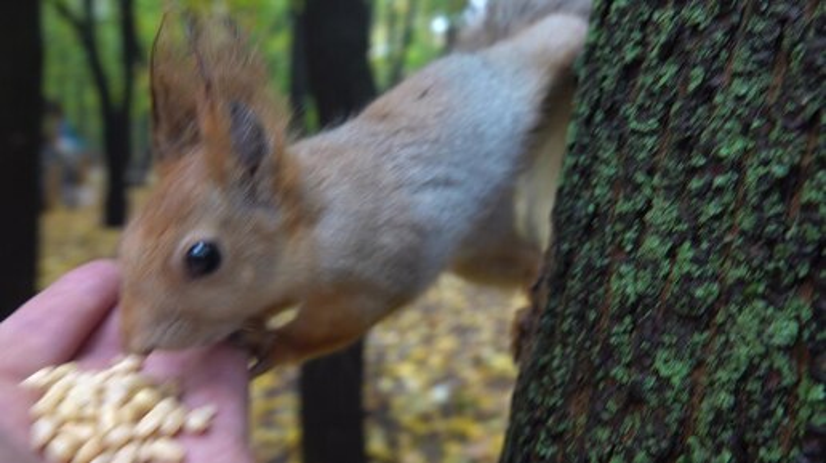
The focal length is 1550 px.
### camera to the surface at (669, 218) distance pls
The camera is 0.384 meters from the surface at (669, 218).

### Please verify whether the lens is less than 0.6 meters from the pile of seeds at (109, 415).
Yep

